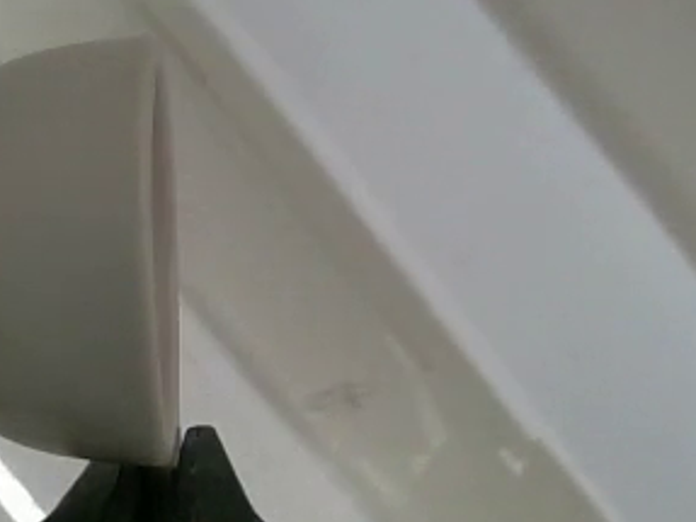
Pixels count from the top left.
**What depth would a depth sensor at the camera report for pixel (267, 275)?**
236 mm

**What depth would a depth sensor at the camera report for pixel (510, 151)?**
365 mm

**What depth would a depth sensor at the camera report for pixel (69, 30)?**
231 mm

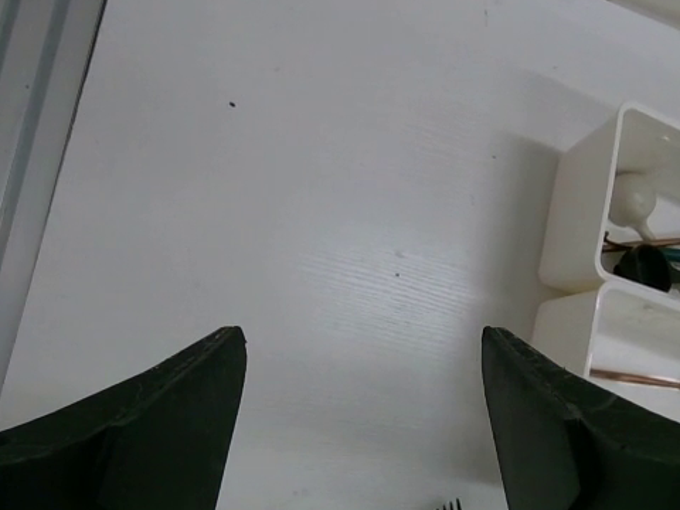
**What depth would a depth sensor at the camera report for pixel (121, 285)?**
386 mm

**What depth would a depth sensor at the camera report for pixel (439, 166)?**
459 mm

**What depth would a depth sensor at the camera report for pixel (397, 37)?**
467 mm

